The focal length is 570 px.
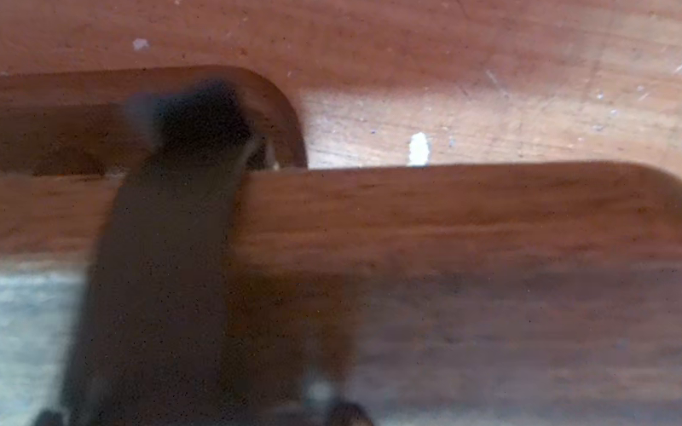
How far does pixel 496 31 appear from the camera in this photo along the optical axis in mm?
165

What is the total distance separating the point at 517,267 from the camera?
0.091 m

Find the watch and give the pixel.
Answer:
(164, 251)

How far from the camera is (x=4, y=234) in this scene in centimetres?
8.4

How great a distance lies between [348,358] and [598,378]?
38 millimetres

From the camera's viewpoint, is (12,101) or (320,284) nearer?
(320,284)

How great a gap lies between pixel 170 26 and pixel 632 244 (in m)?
0.116

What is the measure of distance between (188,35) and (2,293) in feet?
0.299

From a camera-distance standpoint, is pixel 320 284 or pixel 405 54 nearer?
pixel 320 284

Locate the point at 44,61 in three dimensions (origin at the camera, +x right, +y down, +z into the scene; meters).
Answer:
(-0.086, -0.040, 0.149)

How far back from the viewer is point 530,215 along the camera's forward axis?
0.094 metres

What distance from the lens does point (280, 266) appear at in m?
0.086

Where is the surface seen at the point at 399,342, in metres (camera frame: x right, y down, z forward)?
(0.007, 0.017, 0.095)

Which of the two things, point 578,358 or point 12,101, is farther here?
point 12,101

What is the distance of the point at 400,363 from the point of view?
9.7 centimetres

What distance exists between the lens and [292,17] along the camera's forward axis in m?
0.155

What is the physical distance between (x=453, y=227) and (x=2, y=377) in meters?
0.077

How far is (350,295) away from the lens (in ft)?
0.293
